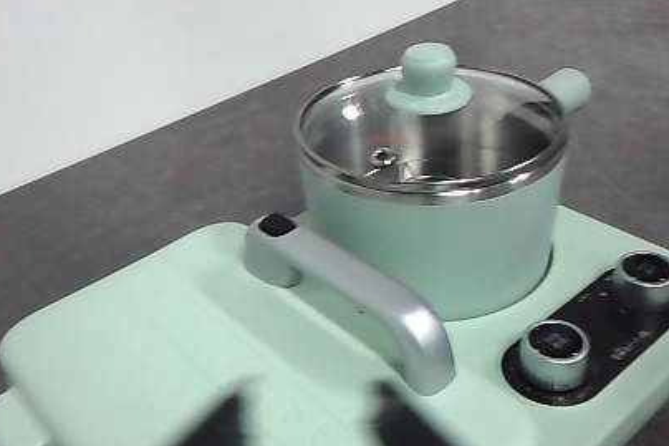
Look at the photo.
I want to know how far the mint-green small steamer at pixel column 434, row 158 is from the camera.
[A] 43.2 cm
[B] 91.3 cm
Answer: [A] 43.2 cm
Any idea how wide the knob at pixel column 555, row 347 is?
[A] 1.9 cm
[B] 3.2 cm
[C] 5.3 cm
[D] 8.9 cm
Answer: [B] 3.2 cm
